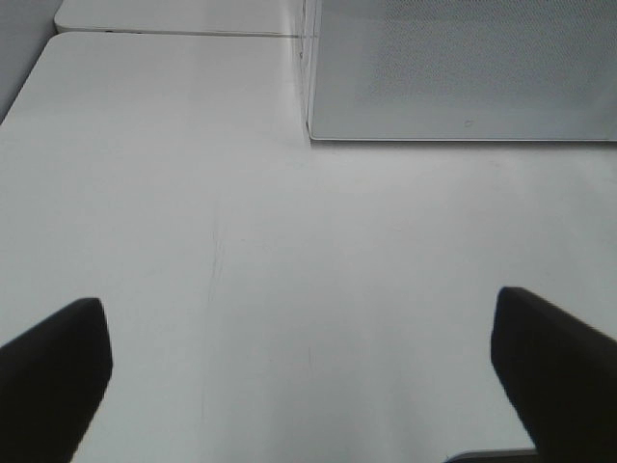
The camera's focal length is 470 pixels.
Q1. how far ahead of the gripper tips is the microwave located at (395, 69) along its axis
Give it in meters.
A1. It's 0.405m.

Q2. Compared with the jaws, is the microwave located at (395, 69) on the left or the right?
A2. Looks like right.

